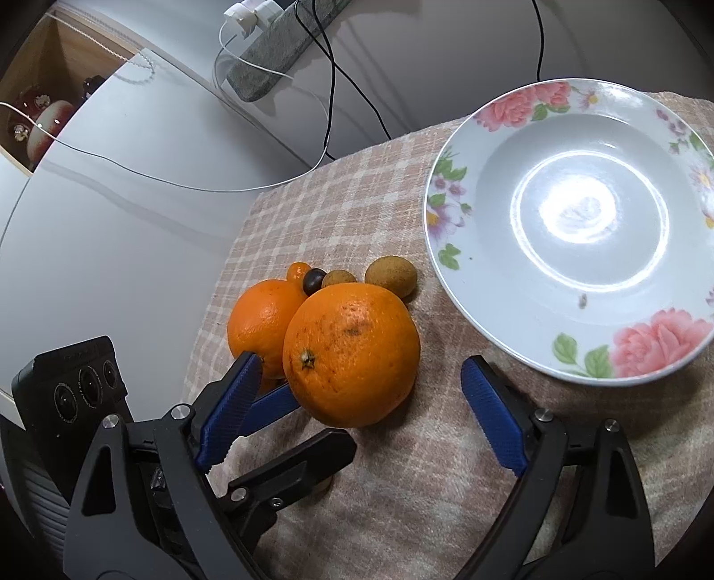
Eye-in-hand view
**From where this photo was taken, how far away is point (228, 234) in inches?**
Approx. 16.4 inches

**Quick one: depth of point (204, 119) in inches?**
Approx. 14.3 inches

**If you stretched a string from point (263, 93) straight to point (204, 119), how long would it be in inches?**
Approx. 4.5 inches

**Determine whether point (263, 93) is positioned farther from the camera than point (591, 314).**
Yes

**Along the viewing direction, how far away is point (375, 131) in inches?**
Approx. 16.3 inches

